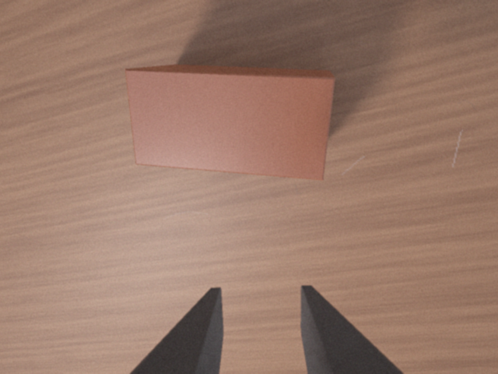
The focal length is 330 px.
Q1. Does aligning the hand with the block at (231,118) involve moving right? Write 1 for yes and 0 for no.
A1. 0

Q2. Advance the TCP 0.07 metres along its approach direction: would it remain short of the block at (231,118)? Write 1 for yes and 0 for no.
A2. 0

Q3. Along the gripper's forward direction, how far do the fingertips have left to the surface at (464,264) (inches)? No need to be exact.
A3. 4 inches.

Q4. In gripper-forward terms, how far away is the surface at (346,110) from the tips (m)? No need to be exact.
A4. 0.09 metres.

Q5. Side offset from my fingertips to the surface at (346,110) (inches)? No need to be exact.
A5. 2 inches right.

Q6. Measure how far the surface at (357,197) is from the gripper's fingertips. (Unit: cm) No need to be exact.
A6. 11 centimetres.

